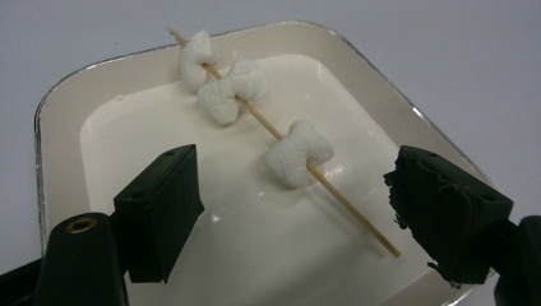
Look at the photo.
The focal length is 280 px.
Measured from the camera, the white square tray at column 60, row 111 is 12.0 cm away.
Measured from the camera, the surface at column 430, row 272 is 10.2 cm away.
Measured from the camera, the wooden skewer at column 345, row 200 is 10.9 cm away.
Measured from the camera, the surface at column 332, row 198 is 11.8 cm away.
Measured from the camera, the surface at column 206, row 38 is 13.6 cm away.
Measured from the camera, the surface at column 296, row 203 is 11.6 cm away.
